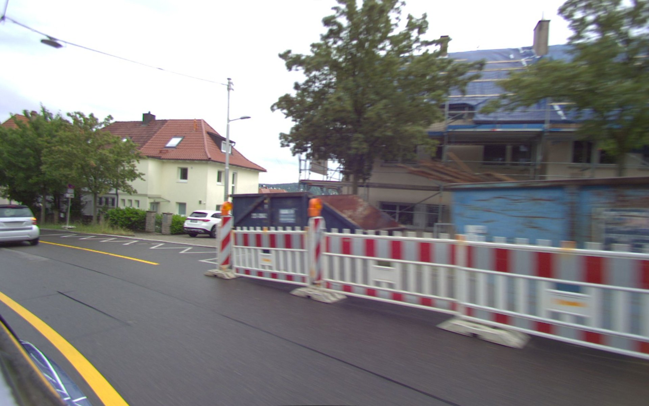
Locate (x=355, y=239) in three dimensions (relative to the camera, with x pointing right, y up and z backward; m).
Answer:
(0.52, -0.54, -4.91)

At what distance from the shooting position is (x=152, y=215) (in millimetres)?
22746

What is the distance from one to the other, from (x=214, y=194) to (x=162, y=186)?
4425 mm

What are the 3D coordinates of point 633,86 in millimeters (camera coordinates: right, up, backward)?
(4348, 1552, -4670)

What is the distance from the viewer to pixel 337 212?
624 centimetres

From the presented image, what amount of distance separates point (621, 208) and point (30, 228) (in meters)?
15.6

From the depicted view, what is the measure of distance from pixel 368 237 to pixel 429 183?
1124 centimetres

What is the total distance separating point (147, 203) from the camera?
85.7ft

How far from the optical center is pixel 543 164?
13287mm

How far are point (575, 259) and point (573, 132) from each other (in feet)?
34.3

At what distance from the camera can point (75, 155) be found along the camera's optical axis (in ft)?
58.9

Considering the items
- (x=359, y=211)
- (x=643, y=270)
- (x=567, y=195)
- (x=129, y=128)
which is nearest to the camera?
(x=643, y=270)

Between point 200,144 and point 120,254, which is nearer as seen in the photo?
point 120,254

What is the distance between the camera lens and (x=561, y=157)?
12471 mm

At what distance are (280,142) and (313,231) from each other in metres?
6.22

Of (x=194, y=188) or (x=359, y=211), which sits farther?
(x=194, y=188)

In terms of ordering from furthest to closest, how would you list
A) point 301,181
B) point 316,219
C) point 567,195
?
point 301,181 > point 316,219 > point 567,195

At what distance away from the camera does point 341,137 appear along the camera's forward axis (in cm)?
1060

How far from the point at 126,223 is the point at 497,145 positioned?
23.7 metres

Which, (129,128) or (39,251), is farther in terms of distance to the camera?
(129,128)

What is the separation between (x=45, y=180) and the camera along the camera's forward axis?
21567 mm

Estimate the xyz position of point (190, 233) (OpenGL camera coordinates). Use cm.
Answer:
(-785, -188, -2047)

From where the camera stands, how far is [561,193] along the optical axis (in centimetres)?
380
